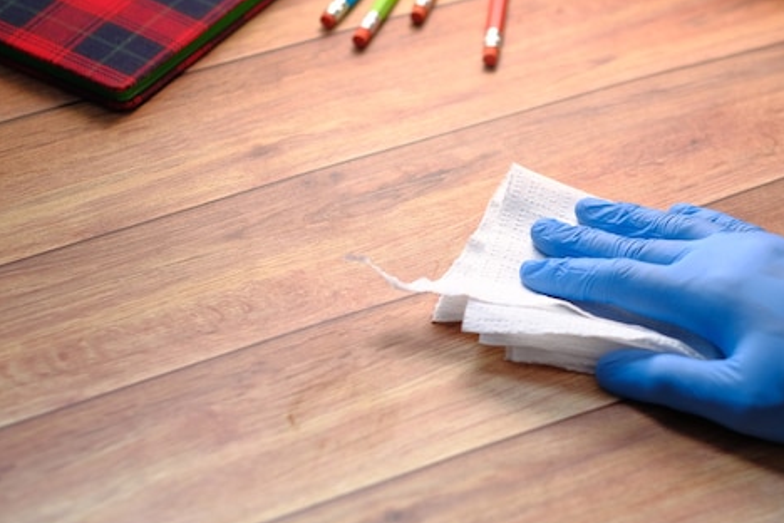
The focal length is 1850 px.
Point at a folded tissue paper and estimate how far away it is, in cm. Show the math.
Position in the image: (526, 309)
Opposite edges: (355, 258), (707, 356)
Apparent size = √((707 − 355)² + (356 − 258)²) = 365 px
Physical size ≈ 15.5 cm
Depth = focal length × physical size ÷ apparent size = 1850 × 15.5 ÷ 365 = 78.6 cm
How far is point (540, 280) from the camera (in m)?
0.794
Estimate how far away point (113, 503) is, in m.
0.740
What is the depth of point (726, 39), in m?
0.944
